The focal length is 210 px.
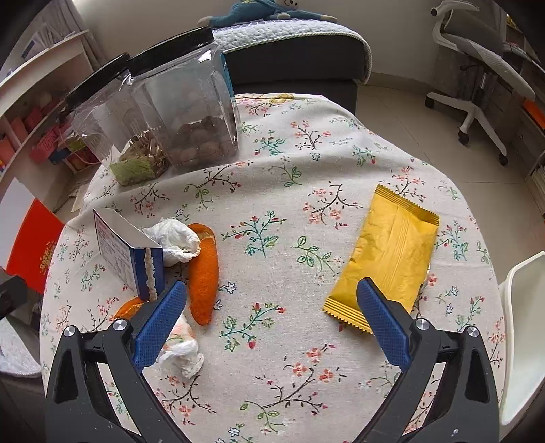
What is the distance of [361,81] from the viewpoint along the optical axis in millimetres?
398

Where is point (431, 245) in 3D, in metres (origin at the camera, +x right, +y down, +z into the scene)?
(0.139, 0.020, 0.145)

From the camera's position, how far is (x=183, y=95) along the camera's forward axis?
15.8 centimetres

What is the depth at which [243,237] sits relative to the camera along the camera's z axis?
182mm

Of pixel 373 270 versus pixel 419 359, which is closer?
pixel 419 359

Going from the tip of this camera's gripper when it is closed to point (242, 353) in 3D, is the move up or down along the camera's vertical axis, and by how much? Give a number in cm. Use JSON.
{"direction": "down", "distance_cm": 5.8}

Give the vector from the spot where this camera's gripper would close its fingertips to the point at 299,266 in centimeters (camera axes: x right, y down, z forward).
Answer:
(2.0, -0.2, 3.3)

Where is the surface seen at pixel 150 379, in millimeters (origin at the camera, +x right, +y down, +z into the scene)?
(-104, 133, 118)

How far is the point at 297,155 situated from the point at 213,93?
0.350 feet

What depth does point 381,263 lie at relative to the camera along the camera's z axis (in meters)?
0.134

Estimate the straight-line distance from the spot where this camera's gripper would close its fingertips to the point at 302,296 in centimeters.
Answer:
3.5

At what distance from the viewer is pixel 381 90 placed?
2.839 feet

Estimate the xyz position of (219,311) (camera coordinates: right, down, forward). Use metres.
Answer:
(-0.041, 0.069, 0.150)

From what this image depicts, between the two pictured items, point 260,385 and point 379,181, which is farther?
point 379,181

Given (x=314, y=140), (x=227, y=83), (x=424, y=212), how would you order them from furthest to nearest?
(x=314, y=140)
(x=227, y=83)
(x=424, y=212)

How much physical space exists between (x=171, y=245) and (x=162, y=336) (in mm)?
86

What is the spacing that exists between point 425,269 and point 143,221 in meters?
0.281

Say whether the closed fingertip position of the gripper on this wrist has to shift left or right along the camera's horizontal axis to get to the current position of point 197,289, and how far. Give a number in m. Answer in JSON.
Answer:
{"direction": "left", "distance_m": 0.056}

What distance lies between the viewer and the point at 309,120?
0.257 m

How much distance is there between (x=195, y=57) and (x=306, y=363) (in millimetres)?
259

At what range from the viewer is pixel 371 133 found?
11.12 inches

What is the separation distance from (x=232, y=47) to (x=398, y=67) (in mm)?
1043

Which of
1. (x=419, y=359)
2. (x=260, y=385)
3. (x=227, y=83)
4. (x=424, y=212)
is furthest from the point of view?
(x=227, y=83)

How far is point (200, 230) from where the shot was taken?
17.7 centimetres

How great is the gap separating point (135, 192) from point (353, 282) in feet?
0.802

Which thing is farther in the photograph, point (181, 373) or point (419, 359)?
point (181, 373)

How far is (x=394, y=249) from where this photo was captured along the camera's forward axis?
0.138 m
